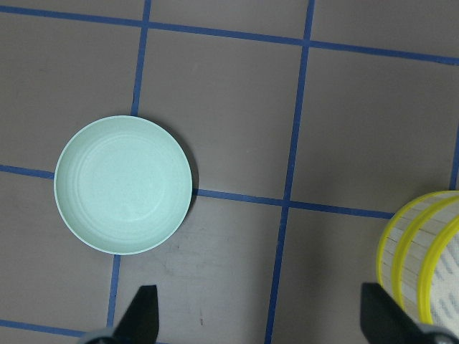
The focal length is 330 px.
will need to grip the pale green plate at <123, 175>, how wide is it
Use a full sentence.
The width across the pale green plate at <123, 175> works out to 200 millimetres.
